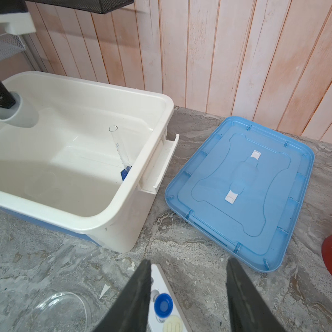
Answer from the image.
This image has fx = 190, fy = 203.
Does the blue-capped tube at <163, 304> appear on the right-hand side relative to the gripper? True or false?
false

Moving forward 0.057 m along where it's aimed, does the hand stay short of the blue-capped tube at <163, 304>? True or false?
false

